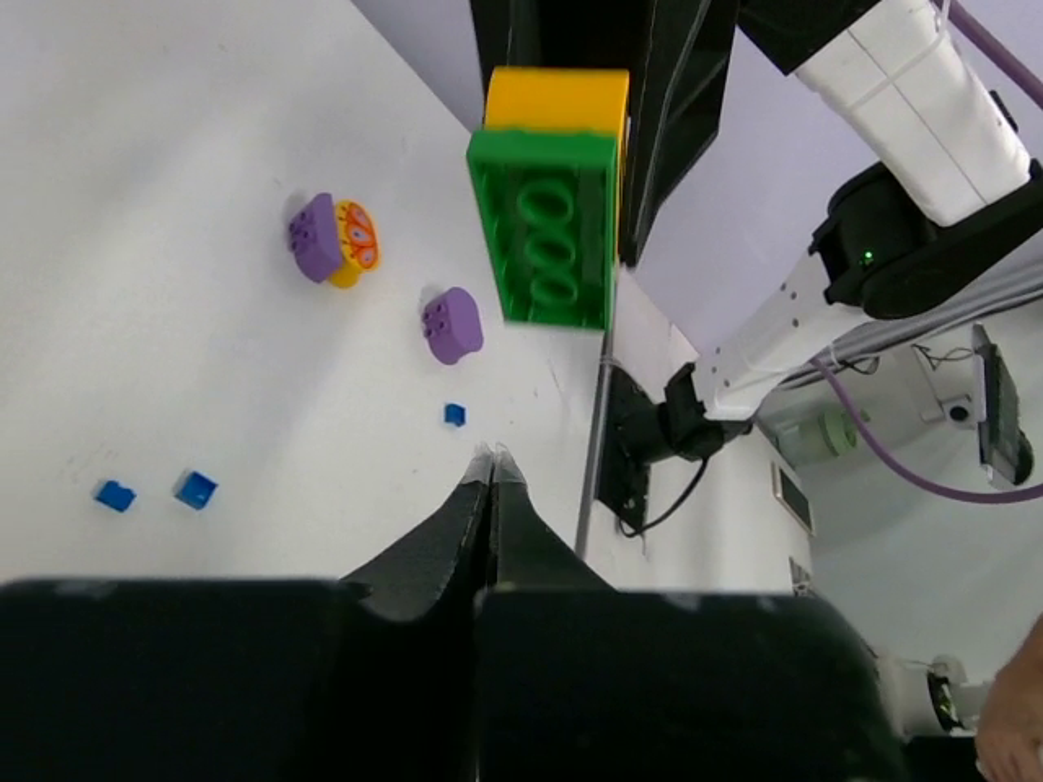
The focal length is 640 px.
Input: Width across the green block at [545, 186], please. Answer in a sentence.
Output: I'd say 3.1 cm.
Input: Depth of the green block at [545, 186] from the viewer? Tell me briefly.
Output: 14.0 cm or so.
